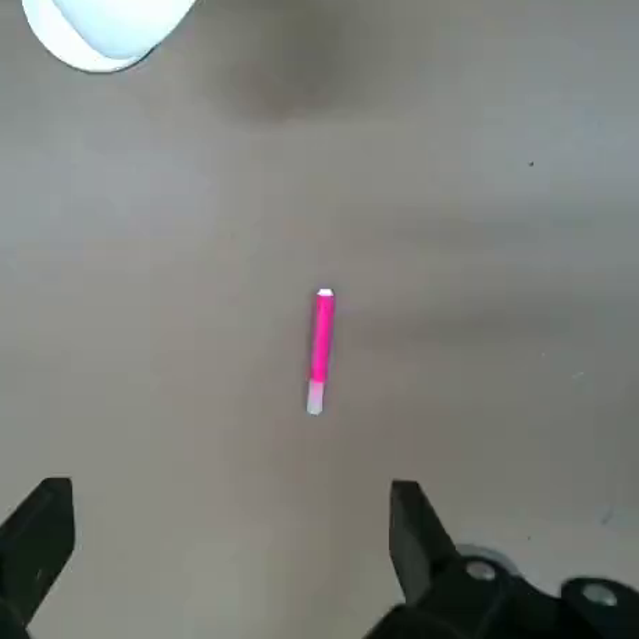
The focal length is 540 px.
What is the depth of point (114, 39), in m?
0.262
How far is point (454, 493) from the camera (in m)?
0.590
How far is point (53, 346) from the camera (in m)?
0.574
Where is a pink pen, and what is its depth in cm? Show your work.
Position in the image: (324, 311)
Edge pixels: (315, 414), (326, 290)
Size in the image = √((326 - 315)² + (414 - 290)²) = 124 px
Real size ≈ 13.3 cm
Depth = focal length × real size / size in the image = 540 × 13.3 / 124 = 57.9 cm
